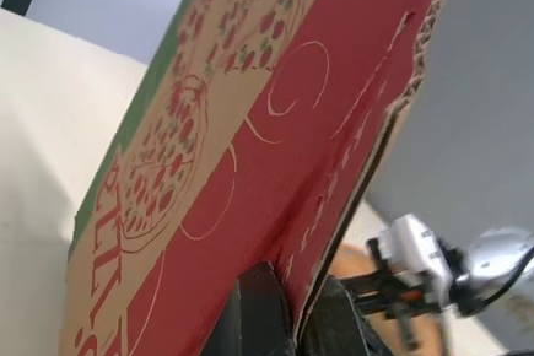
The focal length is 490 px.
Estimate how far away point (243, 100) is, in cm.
14.6
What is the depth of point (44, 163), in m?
0.41
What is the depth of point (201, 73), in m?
0.19
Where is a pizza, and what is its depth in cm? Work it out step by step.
Location: (162, 156)
Edges: (130, 251), (188, 76)
Size in pixels = √((188 − 130)² + (251 − 76)²) = 184 px
Physical size ≈ 7.6 cm
Depth = focal length × physical size / size in pixels = 490 × 7.6 / 184 = 20.2 cm
